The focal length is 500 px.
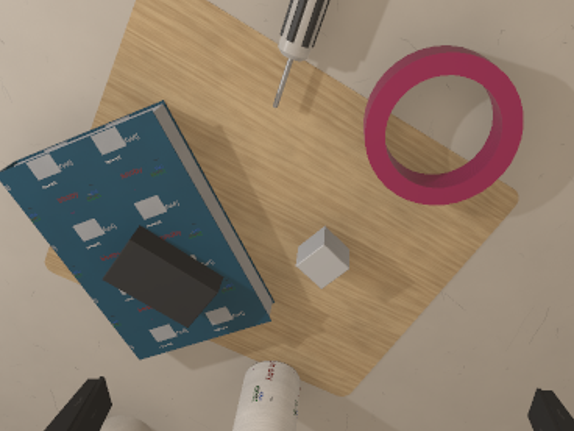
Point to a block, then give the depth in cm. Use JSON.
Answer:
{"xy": [323, 258], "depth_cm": 36.9}

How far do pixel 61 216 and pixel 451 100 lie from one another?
28.9 centimetres

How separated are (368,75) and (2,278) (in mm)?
347

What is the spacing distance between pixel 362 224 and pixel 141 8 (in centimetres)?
21.0

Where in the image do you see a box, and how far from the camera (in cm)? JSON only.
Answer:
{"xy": [164, 277], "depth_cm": 36.7}

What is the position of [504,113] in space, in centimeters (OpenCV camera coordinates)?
(13.9, -6.5, 31.1)

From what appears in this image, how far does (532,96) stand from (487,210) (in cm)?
8.8

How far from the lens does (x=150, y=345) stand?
1.413 ft

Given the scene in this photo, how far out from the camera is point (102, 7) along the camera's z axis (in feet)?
1.090

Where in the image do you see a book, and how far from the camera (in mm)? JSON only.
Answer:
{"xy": [127, 195], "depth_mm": 364}

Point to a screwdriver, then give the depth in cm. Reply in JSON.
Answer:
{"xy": [304, 16], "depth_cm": 30.1}

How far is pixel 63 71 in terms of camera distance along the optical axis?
0.354m

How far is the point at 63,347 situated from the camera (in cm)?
47.6

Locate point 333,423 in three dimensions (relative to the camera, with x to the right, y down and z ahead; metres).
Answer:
(0.047, 0.212, 0.496)

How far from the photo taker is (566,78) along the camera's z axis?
0.320 m

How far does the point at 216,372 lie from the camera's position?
1.558ft

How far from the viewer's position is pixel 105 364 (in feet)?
1.582

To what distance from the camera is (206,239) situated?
1.231 feet
